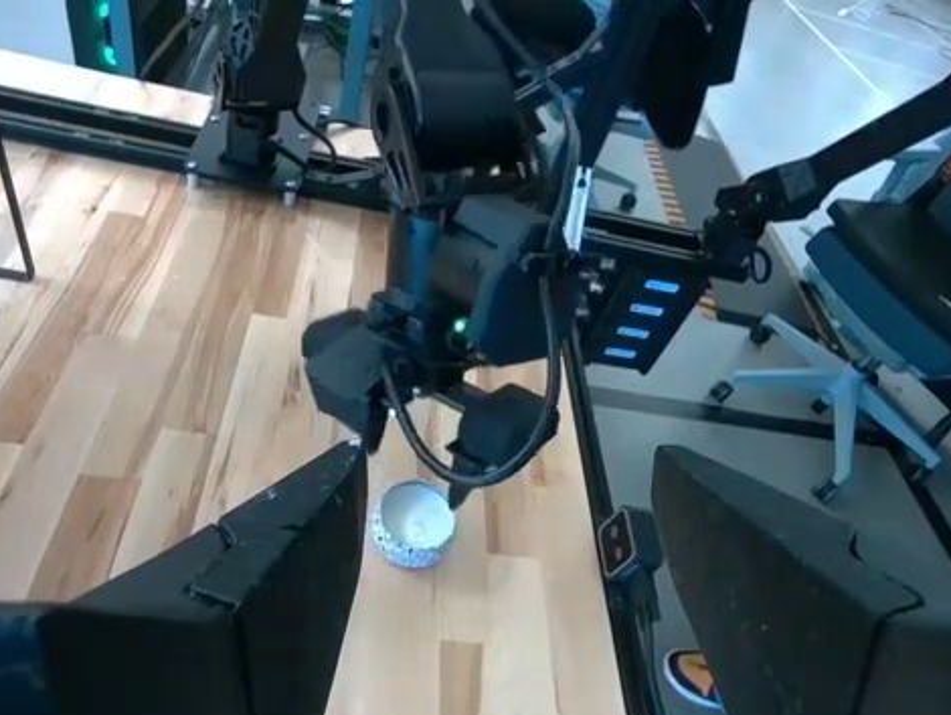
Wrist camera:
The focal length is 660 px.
Along the gripper's pointing direction, the round patterned cup at (411, 515) lies ahead of the fingertips by 33.1 cm.
You point straight at the round patterned cup at (411, 515) after moving 4.3 cm to the left and 21.6 cm down.
